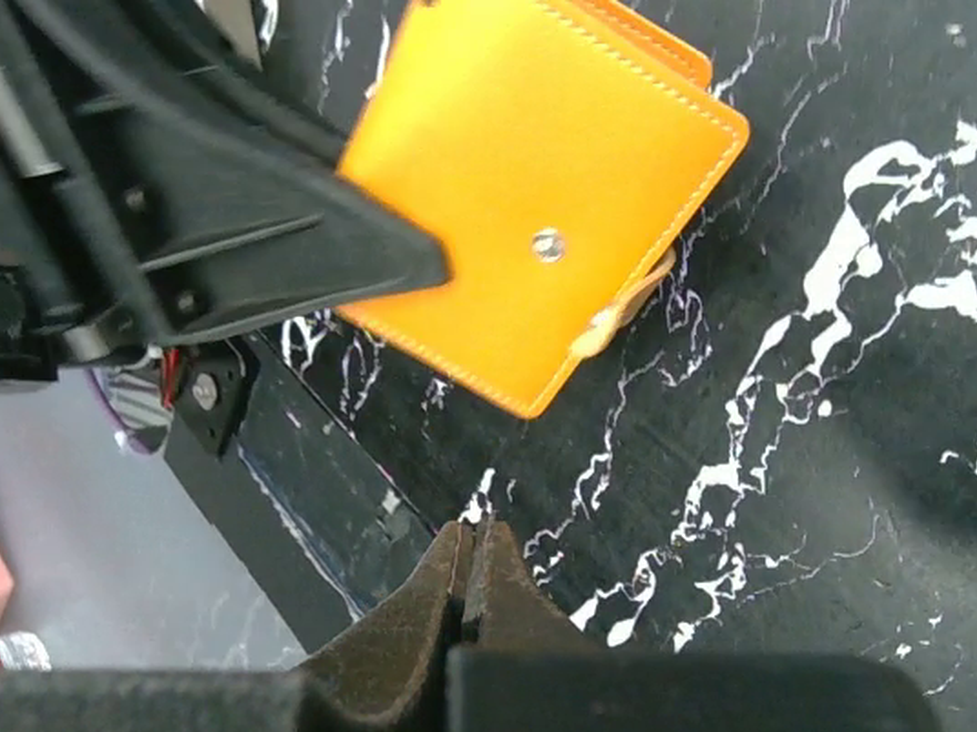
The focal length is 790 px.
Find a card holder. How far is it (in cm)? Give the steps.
Location: (549, 141)
Edges: (372, 97), (668, 266)
Size in the image = √((668 - 372)² + (266 - 97)²) = 341 px
True size ≈ 8.4 cm
Distance from the camera = focal length × true size / size in the image = 790 × 8.4 / 341 = 19.5 cm
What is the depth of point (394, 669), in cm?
7.7
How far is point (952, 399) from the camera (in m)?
0.211
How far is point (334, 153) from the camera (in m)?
0.210
